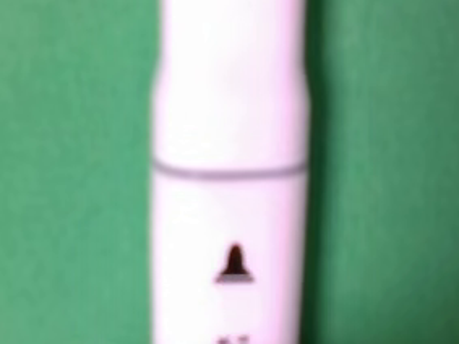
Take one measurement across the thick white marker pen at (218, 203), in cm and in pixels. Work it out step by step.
Physical span ≈ 1.6 cm
Endpoints: (151, 202), (303, 205)
Span in the image = sqrt((303 - 151)^2 + (205 - 202)^2) = 152 px
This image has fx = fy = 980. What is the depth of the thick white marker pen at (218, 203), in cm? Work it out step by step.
Distance from the camera = focal length * physical span / span in the image = 980 * 1.6 / 152 = 10.3 cm
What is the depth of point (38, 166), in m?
0.117
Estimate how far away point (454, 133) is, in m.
0.115
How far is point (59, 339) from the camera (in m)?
0.124
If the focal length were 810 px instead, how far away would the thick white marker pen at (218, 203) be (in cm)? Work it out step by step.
Distance from the camera = focal length * physical span / span in the image = 810 * 1.6 / 152 = 8.5 cm
